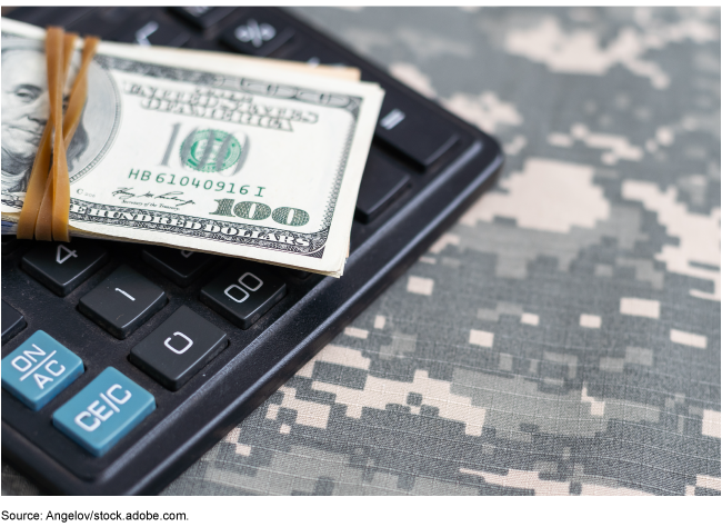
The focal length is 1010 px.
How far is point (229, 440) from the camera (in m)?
0.31
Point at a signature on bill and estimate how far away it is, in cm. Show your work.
Location: (166, 196)
Opposite edges: (112, 192), (194, 202)
Apparent size = √((194 − 112)² + (202 − 192)²) = 83 px
Physical size ≈ 2.7 cm
Depth = focal length × physical size / apparent size = 1010 × 2.7 / 83 = 32.9 cm
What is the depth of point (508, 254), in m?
0.35
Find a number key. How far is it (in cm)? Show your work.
Location: (179, 348)
Opposite edges: (140, 368), (218, 328)
Apparent size = √((218 − 140)² + (368 − 328)²) = 88 px
Physical size ≈ 2.6 cm
Depth = focal length × physical size / apparent size = 1010 × 2.6 / 88 = 29.8 cm
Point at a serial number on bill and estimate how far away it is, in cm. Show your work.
Location: (196, 182)
Opposite edges: (129, 173), (262, 192)
Apparent size = √((262 − 129)² + (192 − 173)²) = 134 px
Physical size ≈ 4.4 cm
Depth = focal length × physical size / apparent size = 1010 × 4.4 / 134 = 33.2 cm
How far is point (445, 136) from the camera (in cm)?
35.9
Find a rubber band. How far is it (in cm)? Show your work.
Location: (56, 125)
Opposite edges: (47, 240), (58, 29)
Apparent size = √((58 − 47)² + (240 − 29)²) = 211 px
Physical size ≈ 7.1 cm
Depth = focal length × physical size / apparent size = 1010 × 7.1 / 211 = 34.0 cm
